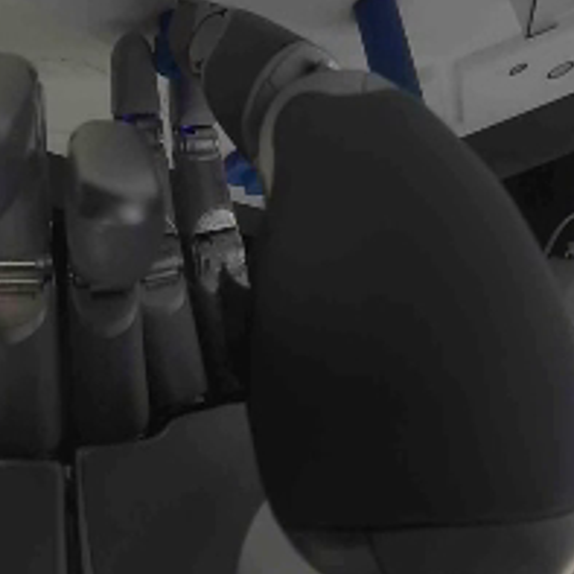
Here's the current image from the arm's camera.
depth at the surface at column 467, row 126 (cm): 30.7
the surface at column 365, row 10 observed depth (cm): 11.7
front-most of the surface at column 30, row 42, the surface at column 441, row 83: surface at column 30, row 42
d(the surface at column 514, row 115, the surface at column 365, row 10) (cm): 27.0
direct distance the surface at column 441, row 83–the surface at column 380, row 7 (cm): 12.5
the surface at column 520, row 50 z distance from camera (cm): 18.6
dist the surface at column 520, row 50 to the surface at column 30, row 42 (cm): 24.9
